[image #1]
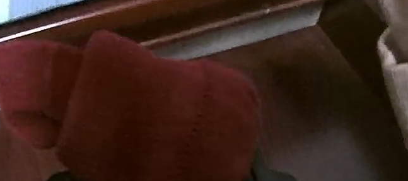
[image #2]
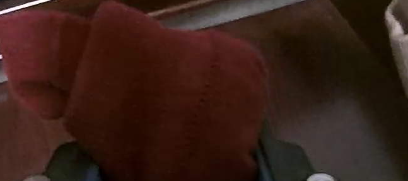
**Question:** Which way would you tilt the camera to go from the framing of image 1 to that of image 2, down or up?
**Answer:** Down

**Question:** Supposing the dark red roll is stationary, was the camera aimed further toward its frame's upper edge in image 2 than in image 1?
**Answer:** No

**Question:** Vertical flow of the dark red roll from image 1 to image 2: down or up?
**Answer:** Up

